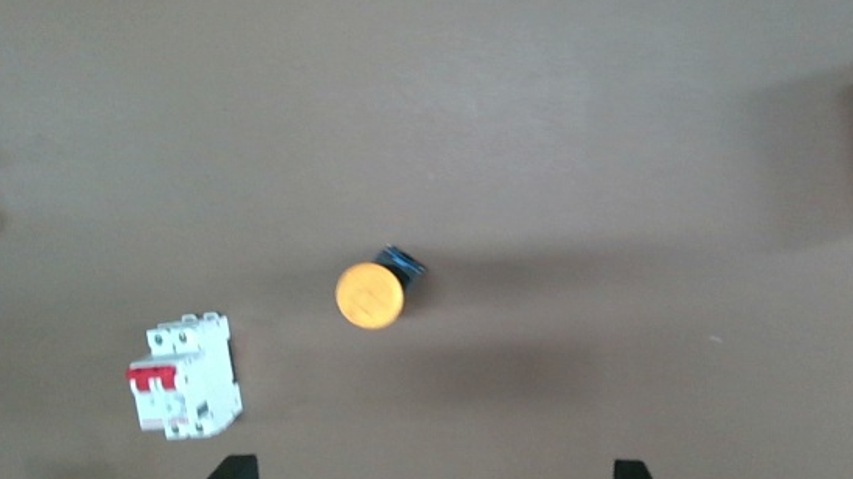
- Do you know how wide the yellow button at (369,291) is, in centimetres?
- ~4.0 centimetres.
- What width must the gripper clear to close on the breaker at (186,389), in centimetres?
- ~7.1 centimetres.
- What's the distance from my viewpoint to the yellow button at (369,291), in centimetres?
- ~35.5 centimetres.
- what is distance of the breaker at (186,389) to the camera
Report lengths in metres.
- ~0.388 metres.
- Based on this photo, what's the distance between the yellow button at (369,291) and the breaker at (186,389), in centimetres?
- ~14.6 centimetres.
